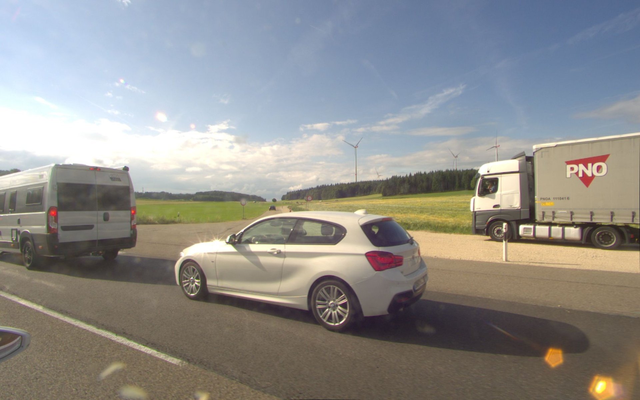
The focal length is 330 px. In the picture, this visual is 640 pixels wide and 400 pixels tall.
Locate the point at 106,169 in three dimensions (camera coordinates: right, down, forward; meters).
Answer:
(-5.71, -0.94, 8.72)

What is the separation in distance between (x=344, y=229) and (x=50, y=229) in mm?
7498

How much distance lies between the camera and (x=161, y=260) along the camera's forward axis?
945cm

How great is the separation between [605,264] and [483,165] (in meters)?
7.43

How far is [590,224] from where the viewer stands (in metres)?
13.0

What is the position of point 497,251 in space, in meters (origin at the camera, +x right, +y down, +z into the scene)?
(6.35, 1.57, 11.76)

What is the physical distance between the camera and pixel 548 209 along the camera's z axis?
13.6m

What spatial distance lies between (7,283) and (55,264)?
8.01 ft

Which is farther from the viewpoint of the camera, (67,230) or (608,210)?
(608,210)

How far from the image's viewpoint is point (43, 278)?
23.6 feet

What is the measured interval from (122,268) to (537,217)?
15287 millimetres

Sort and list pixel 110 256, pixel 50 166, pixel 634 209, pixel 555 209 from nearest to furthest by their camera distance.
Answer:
pixel 50 166
pixel 110 256
pixel 634 209
pixel 555 209

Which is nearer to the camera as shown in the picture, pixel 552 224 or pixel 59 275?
pixel 59 275

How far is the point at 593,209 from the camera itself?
12.5 meters

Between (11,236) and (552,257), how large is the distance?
1574 centimetres

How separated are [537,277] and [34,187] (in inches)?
471

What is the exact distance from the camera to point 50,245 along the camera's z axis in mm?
7539

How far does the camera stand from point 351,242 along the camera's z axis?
4.05 metres

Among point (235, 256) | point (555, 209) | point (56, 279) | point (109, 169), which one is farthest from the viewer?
point (555, 209)

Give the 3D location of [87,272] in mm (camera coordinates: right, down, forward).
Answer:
(-5401, 1489, 7591)

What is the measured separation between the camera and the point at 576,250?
12.3 meters

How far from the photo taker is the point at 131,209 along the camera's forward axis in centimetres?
910

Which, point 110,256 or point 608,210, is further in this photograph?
point 608,210
